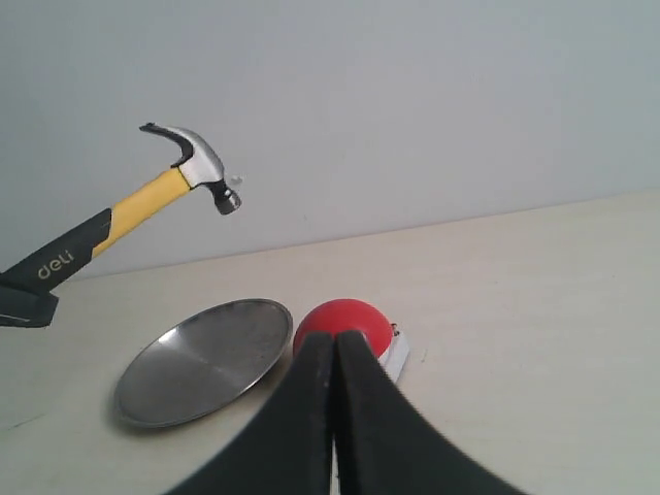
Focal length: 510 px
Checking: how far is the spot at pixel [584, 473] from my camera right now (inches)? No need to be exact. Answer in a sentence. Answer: I'd say 12 inches.
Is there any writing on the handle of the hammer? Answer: Yes, the word "deli" is printed on its dark grip.
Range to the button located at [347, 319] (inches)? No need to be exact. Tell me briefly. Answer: Estimated at 17 inches.
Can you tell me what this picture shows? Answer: It shows a hammer with a yellow and black handle raised over a pale table, with a shallow grey metal dish and a red dome on a white base, and a dark pointed shape in the foreground.
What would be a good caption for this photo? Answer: A robot's-eye view of a tabletop scene with tools and a bright dome.
